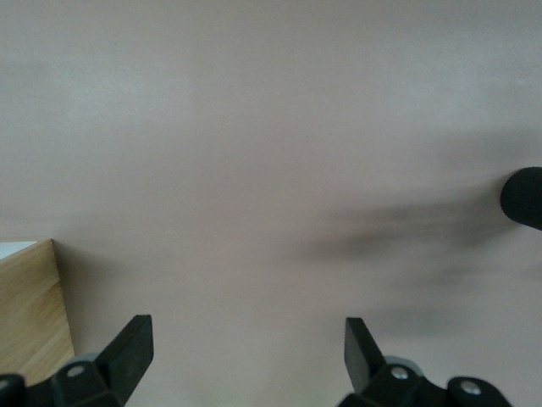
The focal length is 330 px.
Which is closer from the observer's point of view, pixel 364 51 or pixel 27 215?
pixel 364 51

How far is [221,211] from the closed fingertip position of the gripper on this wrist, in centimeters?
38.2

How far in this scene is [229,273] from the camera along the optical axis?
1.837 ft

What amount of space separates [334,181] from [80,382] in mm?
468

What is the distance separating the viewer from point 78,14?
466mm

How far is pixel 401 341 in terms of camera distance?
1.971 feet

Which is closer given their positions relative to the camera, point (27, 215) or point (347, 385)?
point (27, 215)

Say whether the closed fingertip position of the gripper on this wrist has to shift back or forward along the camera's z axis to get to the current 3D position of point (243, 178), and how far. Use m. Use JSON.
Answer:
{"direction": "forward", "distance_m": 0.361}

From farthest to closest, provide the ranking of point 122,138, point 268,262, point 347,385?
point 347,385
point 268,262
point 122,138

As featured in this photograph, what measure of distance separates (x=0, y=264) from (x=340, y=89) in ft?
1.745

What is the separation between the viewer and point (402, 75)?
49.8 cm

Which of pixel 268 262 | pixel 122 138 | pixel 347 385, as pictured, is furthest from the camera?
pixel 347 385

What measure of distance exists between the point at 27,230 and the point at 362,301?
22.72 inches

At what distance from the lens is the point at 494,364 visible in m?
0.619

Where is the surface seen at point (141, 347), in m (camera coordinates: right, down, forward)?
(-0.056, 0.060, 0.137)

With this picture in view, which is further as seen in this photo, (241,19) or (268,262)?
(268,262)

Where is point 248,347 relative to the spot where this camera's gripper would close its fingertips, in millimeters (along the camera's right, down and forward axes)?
(-34, 199, 430)

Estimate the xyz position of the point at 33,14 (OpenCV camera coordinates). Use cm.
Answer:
(-34.2, -27.0, 46.4)

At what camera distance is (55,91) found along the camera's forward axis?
487 mm

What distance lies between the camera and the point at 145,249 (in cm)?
54.5

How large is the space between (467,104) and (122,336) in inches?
22.23

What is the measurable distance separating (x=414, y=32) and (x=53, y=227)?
64.3 cm

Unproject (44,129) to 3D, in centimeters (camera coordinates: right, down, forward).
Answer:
(-35.1, -11.6, 49.8)

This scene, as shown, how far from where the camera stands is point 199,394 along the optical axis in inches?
24.17

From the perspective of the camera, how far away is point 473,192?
1.782ft

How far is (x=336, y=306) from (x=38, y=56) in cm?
61.4

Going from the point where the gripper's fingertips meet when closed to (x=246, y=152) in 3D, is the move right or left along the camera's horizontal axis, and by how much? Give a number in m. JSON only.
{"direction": "left", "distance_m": 0.032}
